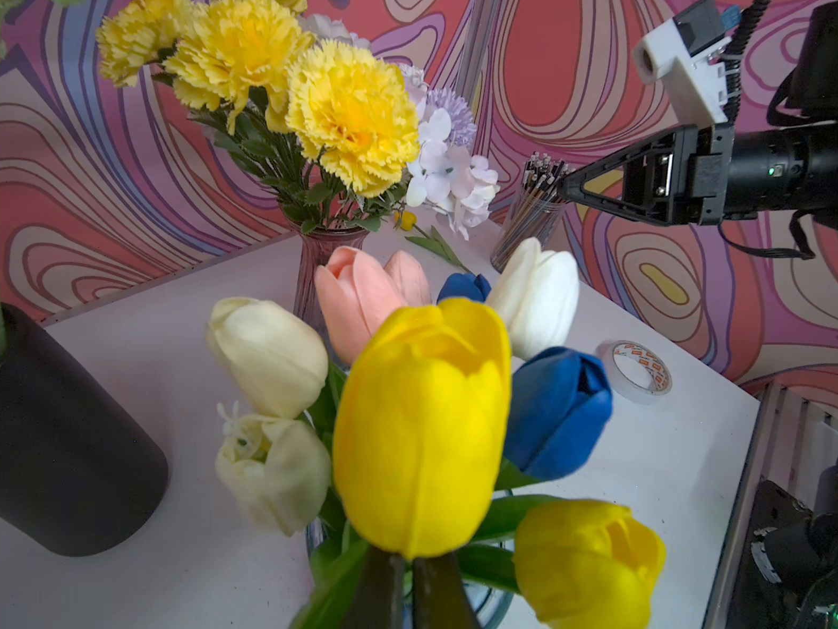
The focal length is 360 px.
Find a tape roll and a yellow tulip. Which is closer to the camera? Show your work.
Tape roll: pixel (629, 351), depth ≈ 55.3 cm
Yellow tulip: pixel (590, 557), depth ≈ 9.3 cm
Depths: 9.3 < 55.3
Closer: yellow tulip
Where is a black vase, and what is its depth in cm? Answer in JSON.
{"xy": [24, 435], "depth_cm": 21.1}
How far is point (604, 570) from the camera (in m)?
0.090
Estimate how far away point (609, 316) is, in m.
0.624
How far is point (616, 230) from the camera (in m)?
0.667
